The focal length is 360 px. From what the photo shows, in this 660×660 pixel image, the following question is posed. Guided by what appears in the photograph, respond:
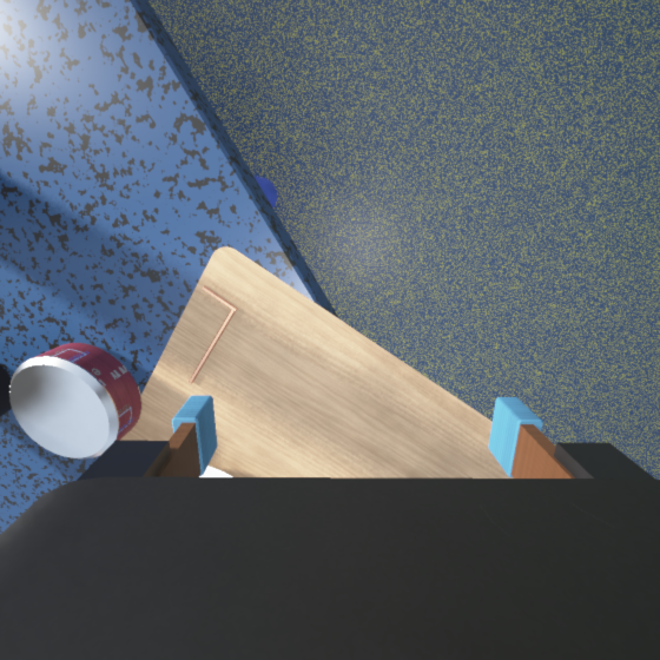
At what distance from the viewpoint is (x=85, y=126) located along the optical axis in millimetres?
222

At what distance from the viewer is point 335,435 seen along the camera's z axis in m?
0.270

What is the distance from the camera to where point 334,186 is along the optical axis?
92.9 centimetres

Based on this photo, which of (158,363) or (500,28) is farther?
(500,28)

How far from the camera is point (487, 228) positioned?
35.83 inches

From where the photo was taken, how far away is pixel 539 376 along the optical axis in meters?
1.019

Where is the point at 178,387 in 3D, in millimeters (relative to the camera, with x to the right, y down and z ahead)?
(-117, 44, 276)

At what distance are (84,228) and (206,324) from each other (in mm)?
104

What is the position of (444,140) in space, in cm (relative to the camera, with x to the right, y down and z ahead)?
(27.7, -45.6, 86.0)

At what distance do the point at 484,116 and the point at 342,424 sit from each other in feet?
2.878

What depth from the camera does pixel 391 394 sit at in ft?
0.828

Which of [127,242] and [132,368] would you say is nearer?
[127,242]

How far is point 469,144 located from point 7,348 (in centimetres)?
94.2

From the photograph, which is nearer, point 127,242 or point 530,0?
point 127,242

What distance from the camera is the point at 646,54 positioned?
75.7cm

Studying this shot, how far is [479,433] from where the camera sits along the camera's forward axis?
253mm

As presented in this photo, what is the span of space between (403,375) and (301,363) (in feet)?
0.237
